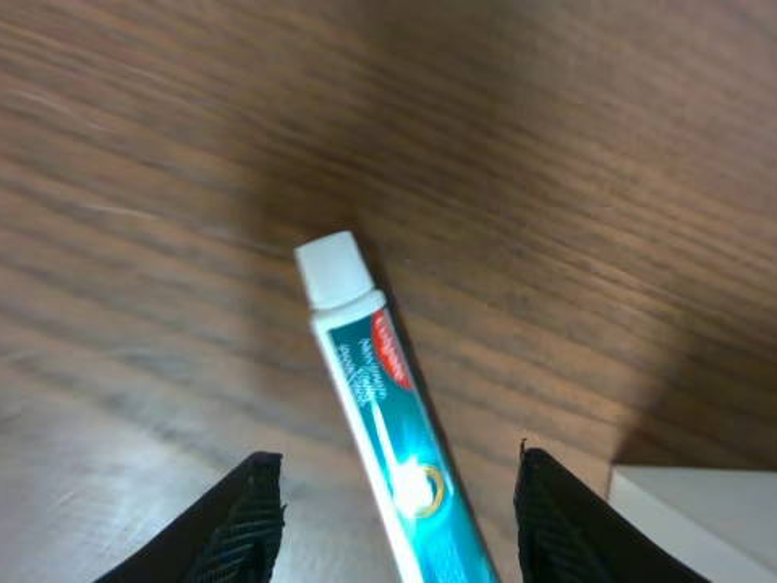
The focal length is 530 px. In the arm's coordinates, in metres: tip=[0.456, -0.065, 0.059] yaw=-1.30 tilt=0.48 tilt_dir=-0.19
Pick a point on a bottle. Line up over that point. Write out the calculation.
Bottle: at (421, 501)
Spot straight below the gripper: (342, 408)
Offset right in the image ≈ 0.024 m
Offset up in the image ≈ -0.027 m
Image right, in the arm's axes = (cos(yaw), sin(yaw)) = (cos(-1.30), sin(-1.30)) = (0.267, -0.964)
Image up, in the arm's axes = (-sin(yaw), cos(yaw)) = (0.964, 0.267)
Move = offset right × image right + offset up × image up = 0.024 × (0.267, -0.964) + (-0.027) × (0.964, 0.267) = (-0.020, -0.030) m
Target = tip + move = (0.456, -0.065) + (-0.020, -0.030) = (0.436, -0.095) m
Distance to move = √((-0.020)² + (-0.030)²) = 0.036 m
Lined up before moving (within 0.02 m)? 0.036 ≥ 0.02, so no
